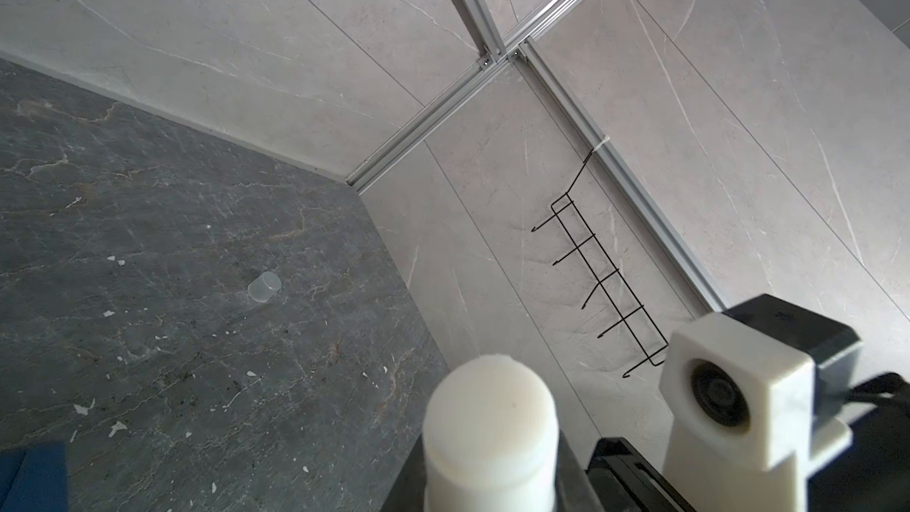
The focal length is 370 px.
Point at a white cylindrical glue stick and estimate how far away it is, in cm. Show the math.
Position in the image: (491, 424)
Edges: (426, 473), (554, 473)
Span in the image = 554 - 426 = 128 px
True span ~ 2.1 cm
Depth = focal length * true span / span in the image = 370 * 2.1 / 128 = 6.1 cm
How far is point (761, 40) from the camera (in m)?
0.659
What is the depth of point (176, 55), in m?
0.451
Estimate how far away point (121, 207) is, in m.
0.357
